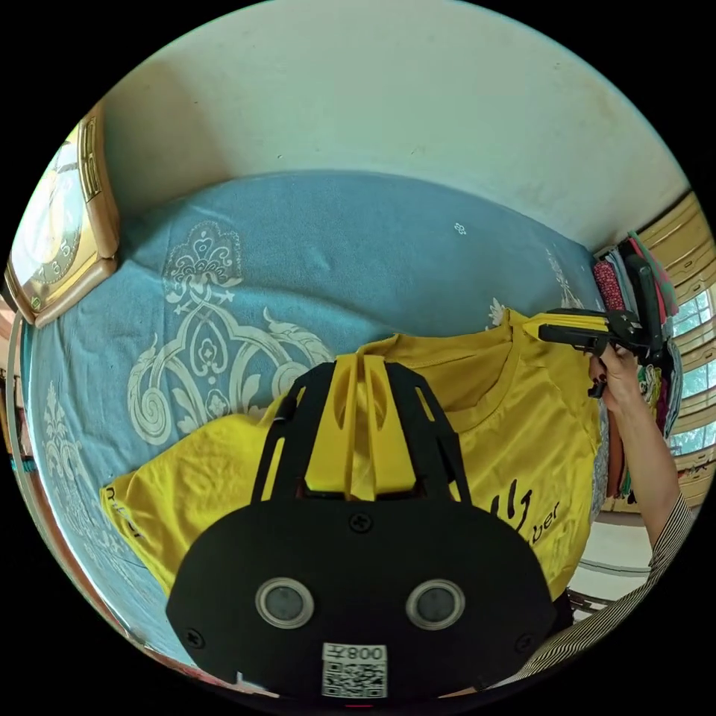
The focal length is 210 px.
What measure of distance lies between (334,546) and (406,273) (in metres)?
0.354

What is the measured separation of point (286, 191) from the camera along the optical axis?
12.25 inches

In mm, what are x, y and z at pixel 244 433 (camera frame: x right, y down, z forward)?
(-139, 84, 224)

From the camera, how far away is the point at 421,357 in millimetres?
286

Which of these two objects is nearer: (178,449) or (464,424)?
(178,449)

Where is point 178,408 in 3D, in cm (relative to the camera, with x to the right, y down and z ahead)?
(-24.4, 6.0, 21.7)

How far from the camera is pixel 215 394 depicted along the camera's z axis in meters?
0.234

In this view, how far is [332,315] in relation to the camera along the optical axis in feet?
0.933

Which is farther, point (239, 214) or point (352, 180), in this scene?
point (352, 180)

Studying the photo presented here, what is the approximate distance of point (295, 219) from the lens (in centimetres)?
30.3

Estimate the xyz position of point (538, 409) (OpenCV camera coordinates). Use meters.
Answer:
(0.376, 0.094, 0.339)

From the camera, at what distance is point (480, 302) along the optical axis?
1.146 feet

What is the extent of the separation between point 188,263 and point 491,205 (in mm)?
783

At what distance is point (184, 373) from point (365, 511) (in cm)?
30.0

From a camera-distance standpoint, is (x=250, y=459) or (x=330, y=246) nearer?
(x=250, y=459)

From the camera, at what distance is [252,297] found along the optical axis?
26.6cm

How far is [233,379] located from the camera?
243 mm

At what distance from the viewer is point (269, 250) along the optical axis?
11.14 inches

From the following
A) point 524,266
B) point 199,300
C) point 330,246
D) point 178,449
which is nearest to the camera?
point 178,449

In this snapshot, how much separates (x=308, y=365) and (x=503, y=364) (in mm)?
338

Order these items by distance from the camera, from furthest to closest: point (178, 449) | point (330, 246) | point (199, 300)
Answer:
point (330, 246)
point (199, 300)
point (178, 449)

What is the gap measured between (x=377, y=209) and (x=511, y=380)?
1.358ft
